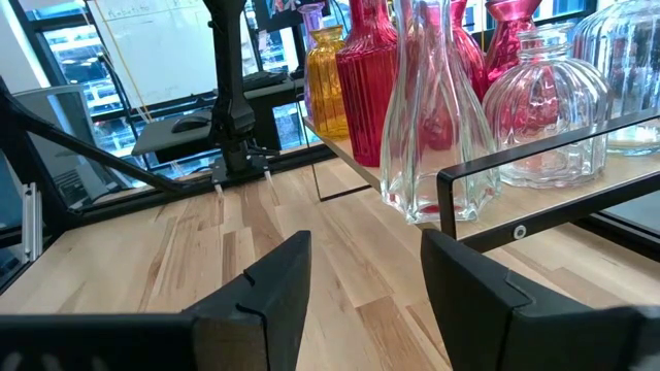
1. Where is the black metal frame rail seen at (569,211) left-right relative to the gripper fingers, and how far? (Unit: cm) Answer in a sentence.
The side offset from the fingertips to the black metal frame rail seen at (569,211) works out to 10.7 cm to the right.
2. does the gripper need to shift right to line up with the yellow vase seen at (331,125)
No.
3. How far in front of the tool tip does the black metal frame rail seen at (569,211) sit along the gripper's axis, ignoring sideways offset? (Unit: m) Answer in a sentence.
Counting only the direction the gripper points, the black metal frame rail seen at (569,211) is ahead of the jaw tips by 0.057 m.
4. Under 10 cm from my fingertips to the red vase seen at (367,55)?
No.
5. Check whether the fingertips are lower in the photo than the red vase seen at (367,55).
Yes.
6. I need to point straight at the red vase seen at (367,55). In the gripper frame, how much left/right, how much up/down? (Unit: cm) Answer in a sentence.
It's 1.1 cm to the right and 6.0 cm up in the gripper's frame.
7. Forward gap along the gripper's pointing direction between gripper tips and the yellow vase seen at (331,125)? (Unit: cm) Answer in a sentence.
The approach depth from the fingertips to the yellow vase seen at (331,125) is about 27.0 cm.
